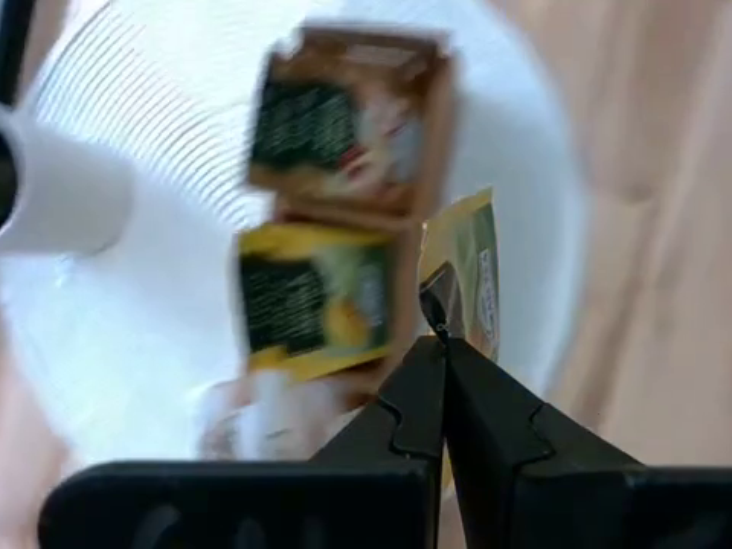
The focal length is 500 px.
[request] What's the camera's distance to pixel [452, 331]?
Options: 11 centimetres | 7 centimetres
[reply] 11 centimetres
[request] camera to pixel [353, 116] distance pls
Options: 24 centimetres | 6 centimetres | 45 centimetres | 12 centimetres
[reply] 24 centimetres
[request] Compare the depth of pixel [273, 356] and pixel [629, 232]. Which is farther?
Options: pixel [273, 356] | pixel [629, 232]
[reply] pixel [629, 232]
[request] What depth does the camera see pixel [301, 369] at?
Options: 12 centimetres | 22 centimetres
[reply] 22 centimetres
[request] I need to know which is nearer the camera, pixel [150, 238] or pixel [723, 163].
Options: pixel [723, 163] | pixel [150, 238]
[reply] pixel [723, 163]
